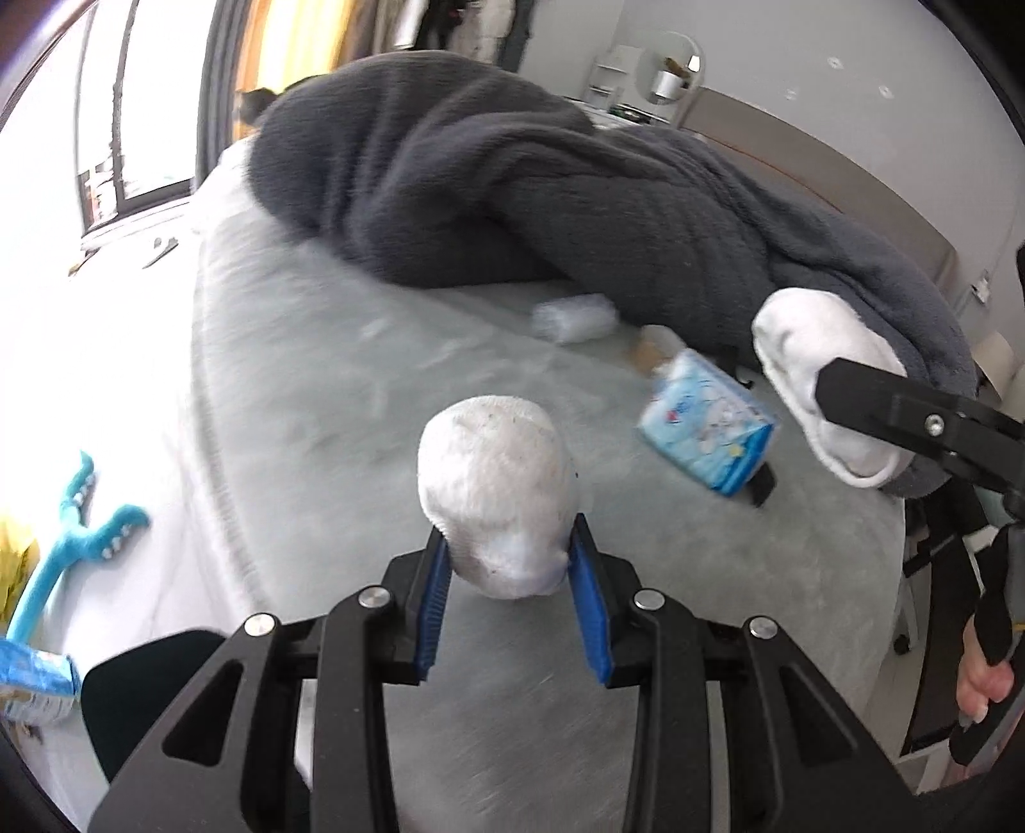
Input: In which direction, left or right, would the blue tissue pack need to slide to be horizontally centred in this wrist-camera image?
Output: left
Input: Can you confirm whether the soiled sock is wider than 2 centimetres?
Output: yes
Input: The soiled sock: which way does the blue tissue pack have to move to get there, right or left?
Output: left
Input: Measured from the camera, is the soiled sock farther or closer than the blue tissue pack?
Output: closer
